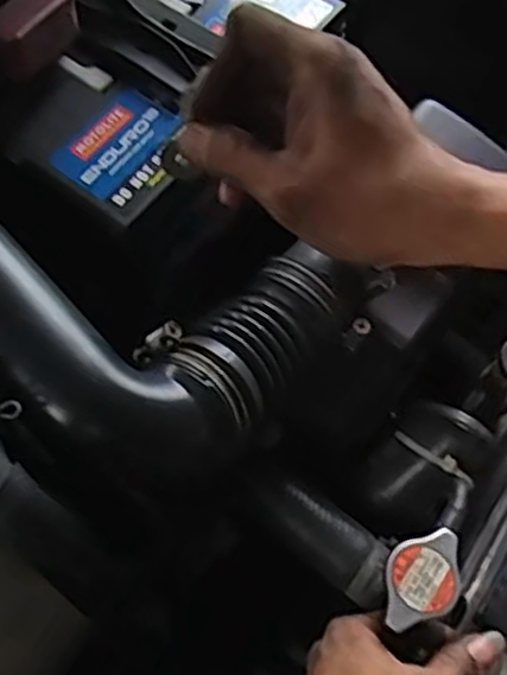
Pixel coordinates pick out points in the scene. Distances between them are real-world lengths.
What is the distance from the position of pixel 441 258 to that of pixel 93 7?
32.1 cm

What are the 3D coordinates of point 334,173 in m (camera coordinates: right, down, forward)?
(0.032, -0.065, 0.304)

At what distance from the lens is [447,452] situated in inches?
20.84

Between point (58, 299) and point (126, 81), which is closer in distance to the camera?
point (58, 299)

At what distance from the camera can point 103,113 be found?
48.2 cm

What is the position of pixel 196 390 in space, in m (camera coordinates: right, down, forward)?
(-0.031, 0.028, 0.415)

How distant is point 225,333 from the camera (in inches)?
17.74

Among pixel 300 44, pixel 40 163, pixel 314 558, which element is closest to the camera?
pixel 300 44

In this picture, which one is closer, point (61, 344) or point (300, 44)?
point (300, 44)

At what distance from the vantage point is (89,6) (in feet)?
1.636

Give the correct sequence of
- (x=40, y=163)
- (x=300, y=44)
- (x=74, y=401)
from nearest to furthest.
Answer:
(x=300, y=44), (x=74, y=401), (x=40, y=163)

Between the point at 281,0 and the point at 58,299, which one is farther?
the point at 281,0

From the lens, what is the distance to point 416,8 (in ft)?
2.322

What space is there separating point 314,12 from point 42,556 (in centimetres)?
40.1

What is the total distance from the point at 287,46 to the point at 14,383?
21.7 centimetres

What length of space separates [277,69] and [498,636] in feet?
1.149

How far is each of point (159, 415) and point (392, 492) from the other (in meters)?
0.212

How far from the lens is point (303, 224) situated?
31.4cm

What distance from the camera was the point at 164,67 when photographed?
0.487 meters

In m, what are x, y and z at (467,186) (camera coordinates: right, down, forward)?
(0.084, -0.061, 0.310)

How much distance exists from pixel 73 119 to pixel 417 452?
319 mm

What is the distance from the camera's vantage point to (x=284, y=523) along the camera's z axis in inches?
21.22

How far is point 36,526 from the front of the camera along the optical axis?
0.374 m
